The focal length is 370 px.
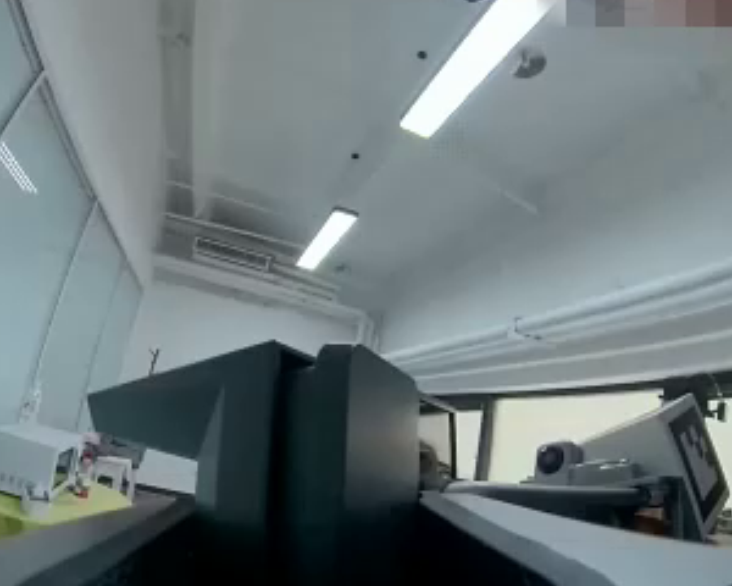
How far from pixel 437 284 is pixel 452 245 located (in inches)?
16.94

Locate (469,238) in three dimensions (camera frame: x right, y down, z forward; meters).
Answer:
(1.013, -0.538, 3.582)

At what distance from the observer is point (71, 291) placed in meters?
1.92

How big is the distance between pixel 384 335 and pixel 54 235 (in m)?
3.67

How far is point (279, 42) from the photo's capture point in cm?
208.6

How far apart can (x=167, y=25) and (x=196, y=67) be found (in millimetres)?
358

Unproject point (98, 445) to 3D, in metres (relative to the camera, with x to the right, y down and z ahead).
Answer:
(-1.908, 1.099, 2.102)

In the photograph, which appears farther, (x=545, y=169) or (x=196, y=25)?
(x=545, y=169)

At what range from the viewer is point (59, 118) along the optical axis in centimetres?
129.6

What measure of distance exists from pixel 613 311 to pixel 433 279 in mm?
2314

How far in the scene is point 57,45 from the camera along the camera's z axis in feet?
3.43

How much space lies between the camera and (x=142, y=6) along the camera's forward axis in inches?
64.63

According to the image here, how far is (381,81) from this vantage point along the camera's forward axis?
2.33m

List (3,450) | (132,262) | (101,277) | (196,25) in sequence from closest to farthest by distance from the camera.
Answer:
(3,450) → (196,25) → (101,277) → (132,262)

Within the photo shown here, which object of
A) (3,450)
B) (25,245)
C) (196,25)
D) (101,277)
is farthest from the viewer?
(101,277)

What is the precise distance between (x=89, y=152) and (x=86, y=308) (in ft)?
3.85

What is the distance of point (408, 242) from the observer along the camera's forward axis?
3.89m

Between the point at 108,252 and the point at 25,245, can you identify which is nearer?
the point at 25,245

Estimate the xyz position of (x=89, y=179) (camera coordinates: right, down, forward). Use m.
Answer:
(-1.618, -0.711, 1.786)

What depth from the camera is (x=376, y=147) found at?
275.0 cm

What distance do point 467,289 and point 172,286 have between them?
3359 mm

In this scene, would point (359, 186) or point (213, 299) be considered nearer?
point (359, 186)

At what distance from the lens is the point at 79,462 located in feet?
4.38
